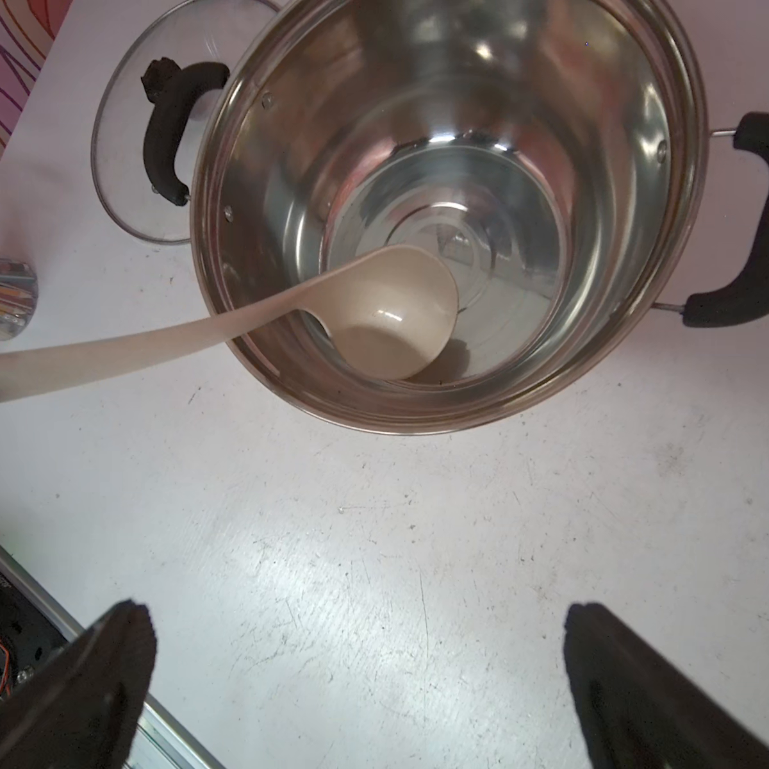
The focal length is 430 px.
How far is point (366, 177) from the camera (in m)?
0.356
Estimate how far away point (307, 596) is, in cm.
33.1
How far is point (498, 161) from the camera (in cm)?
32.3
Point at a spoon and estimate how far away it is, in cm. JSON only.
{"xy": [384, 305], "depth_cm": 27.1}
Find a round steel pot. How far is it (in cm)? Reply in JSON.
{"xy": [496, 134], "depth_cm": 31.3}
